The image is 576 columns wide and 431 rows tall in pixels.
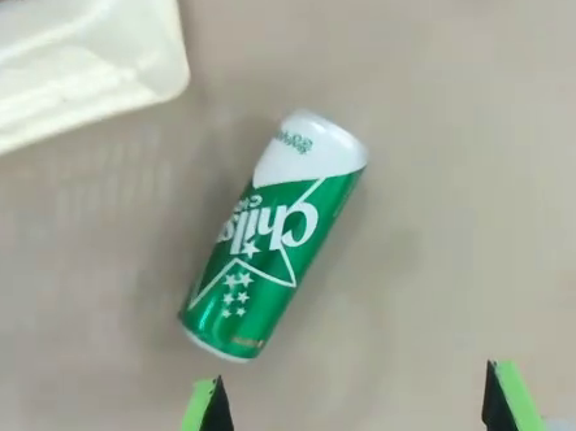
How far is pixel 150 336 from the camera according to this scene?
28.5cm

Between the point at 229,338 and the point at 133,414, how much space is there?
0.116m

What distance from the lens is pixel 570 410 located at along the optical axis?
0.322m

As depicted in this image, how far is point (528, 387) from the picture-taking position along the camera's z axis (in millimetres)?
315

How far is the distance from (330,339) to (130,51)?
219 mm

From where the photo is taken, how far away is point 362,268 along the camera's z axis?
0.958 ft

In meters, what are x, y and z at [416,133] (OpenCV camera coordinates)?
(0.080, -0.053, 0.286)

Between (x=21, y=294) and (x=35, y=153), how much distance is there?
0.299ft

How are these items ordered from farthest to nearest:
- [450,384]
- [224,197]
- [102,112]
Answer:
[450,384] → [224,197] → [102,112]

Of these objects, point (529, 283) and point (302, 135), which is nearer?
point (302, 135)

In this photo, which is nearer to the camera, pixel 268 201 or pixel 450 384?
pixel 268 201

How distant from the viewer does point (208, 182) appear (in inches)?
10.97

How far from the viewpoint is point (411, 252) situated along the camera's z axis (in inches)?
11.56

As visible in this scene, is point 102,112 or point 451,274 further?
point 451,274

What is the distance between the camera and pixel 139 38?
261mm

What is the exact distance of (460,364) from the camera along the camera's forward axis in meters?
0.306

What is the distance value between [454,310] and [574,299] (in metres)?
0.106

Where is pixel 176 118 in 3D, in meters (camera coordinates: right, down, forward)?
(-0.067, -0.058, 0.273)

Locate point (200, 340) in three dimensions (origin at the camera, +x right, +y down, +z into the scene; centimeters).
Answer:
(-4.7, 6.5, 23.9)

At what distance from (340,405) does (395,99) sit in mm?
206

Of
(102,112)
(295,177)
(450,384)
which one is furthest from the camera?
(450,384)

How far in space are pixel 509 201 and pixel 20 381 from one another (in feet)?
1.188

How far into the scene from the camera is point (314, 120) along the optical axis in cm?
23.5
